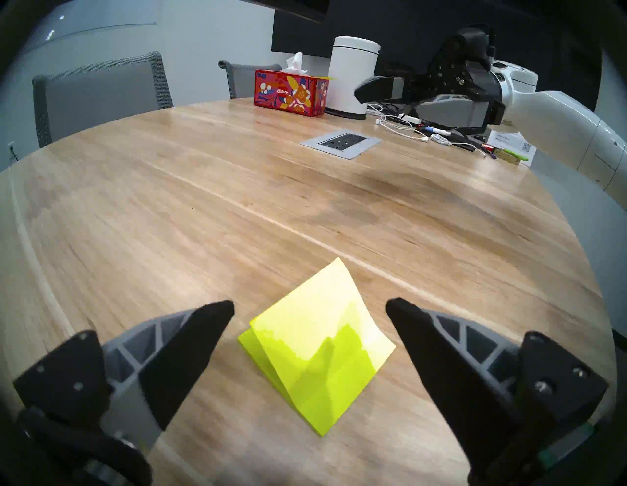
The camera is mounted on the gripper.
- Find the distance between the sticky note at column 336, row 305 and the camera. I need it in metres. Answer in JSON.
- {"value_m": 0.147}
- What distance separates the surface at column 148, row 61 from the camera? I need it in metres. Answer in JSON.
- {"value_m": 0.647}
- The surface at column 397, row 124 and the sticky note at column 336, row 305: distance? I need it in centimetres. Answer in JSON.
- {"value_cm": 97.7}
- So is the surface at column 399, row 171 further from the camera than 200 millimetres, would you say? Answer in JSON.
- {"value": true}
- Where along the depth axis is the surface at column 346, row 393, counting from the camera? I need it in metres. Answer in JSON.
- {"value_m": 0.132}
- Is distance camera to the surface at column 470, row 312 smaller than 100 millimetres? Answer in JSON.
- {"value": false}
